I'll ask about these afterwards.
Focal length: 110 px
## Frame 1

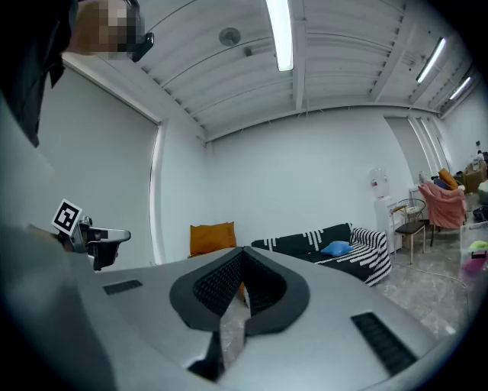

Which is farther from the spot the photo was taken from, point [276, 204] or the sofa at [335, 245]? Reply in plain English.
I'd go with point [276, 204].
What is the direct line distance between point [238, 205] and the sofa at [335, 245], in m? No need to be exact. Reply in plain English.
approx 1.5 m
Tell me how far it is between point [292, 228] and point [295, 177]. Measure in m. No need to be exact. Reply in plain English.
They're about 0.8 m apart.
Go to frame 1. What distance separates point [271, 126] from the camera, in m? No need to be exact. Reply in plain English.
1.9 m, roughly.
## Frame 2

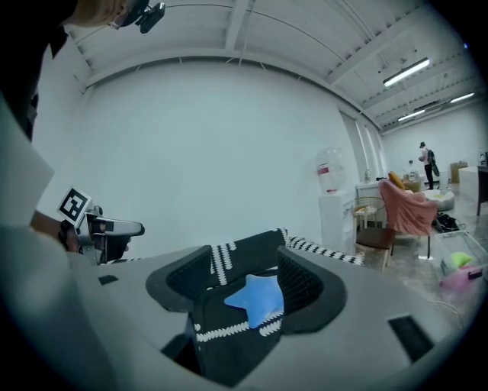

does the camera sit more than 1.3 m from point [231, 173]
nope
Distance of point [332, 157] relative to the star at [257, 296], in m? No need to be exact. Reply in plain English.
About 1.3 m.
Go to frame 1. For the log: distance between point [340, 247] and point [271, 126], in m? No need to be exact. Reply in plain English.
Around 2.1 m, point to point.
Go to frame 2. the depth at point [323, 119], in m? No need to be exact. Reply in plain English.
Close to 1.3 m.
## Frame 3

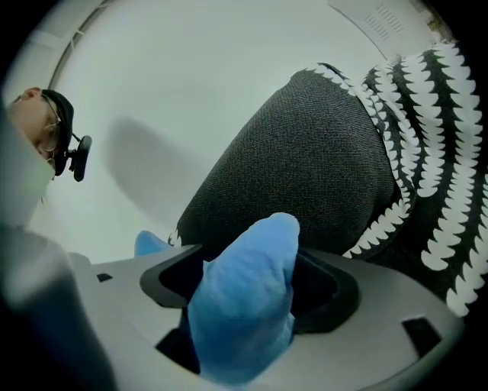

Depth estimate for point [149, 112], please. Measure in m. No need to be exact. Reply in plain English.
The camera is 0.2 m from point [149, 112].
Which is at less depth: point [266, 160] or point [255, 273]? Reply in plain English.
The closer one is point [255, 273].
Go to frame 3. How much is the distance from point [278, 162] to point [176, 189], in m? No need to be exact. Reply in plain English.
The distance is about 0.2 m.
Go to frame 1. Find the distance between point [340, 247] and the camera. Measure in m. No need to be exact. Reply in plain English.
Roughly 0.9 m from the viewpoint.
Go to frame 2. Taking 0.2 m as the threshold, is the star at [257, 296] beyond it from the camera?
yep
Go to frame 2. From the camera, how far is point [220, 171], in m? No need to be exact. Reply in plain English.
Looks like 0.9 m.
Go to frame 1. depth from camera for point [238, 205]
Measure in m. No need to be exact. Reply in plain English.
Around 1.9 m.
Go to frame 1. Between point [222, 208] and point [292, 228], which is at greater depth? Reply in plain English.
It's point [222, 208].
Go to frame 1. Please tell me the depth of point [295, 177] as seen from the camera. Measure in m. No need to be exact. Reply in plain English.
About 1.7 m.
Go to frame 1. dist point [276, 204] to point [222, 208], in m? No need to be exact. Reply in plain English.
About 0.9 m apart.
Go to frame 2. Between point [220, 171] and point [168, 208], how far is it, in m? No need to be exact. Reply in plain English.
My estimate is 0.5 m.
